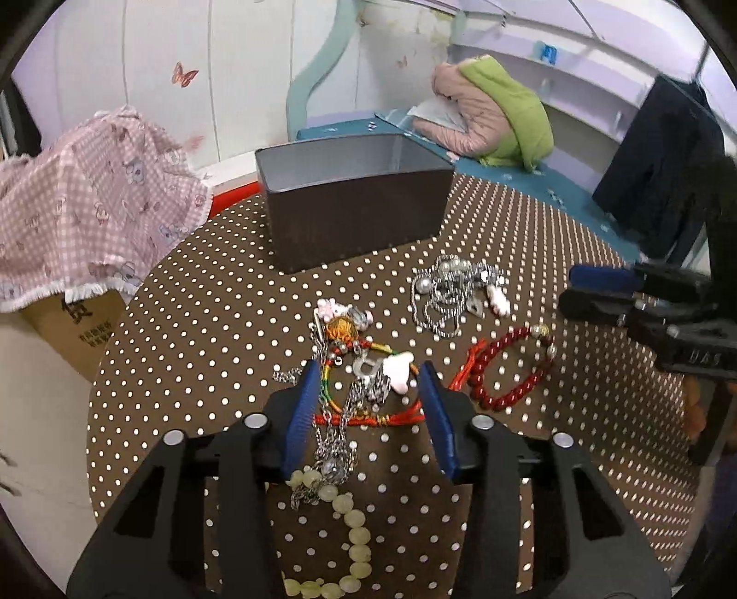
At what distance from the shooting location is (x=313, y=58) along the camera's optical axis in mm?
1013

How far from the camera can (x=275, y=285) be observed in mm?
195

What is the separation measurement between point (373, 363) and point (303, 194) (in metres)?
0.108

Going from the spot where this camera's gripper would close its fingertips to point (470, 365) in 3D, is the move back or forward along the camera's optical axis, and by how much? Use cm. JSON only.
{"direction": "forward", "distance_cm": 2.8}

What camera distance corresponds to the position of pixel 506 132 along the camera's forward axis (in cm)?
99.7

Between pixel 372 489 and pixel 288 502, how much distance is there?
0.134ft

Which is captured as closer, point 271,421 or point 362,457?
point 271,421

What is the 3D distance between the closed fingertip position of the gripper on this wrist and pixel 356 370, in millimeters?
26

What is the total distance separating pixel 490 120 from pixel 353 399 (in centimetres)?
131.3

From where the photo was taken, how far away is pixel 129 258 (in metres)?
0.478

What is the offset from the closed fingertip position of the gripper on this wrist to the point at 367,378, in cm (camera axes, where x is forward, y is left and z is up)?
(2.0, 0.1, -1.0)

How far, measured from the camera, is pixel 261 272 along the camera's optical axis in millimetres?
203

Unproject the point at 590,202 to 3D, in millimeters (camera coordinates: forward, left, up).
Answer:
(1053, -1130, 483)

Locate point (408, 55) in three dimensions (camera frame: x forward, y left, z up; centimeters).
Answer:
(124.0, -24.4, 146.5)

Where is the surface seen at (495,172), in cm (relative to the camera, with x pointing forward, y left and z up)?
(108.2, -56.6, 55.2)

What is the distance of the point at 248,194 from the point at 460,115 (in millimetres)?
1038

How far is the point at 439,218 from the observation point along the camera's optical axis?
0.750ft

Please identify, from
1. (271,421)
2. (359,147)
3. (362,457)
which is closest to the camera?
(271,421)

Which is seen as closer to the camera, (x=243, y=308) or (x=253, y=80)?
(x=243, y=308)

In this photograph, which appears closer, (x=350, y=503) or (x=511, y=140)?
(x=350, y=503)

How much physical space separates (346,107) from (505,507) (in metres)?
1.699

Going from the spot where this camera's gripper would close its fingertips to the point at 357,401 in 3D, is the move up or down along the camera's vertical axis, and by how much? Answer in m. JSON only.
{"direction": "down", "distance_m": 0.020}

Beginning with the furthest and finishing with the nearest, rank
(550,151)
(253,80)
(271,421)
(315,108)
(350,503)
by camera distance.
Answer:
(315,108), (550,151), (253,80), (350,503), (271,421)

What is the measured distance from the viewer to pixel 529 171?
1.169m

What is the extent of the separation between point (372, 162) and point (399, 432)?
241 mm

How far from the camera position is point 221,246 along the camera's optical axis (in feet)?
0.726

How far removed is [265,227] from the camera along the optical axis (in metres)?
0.241
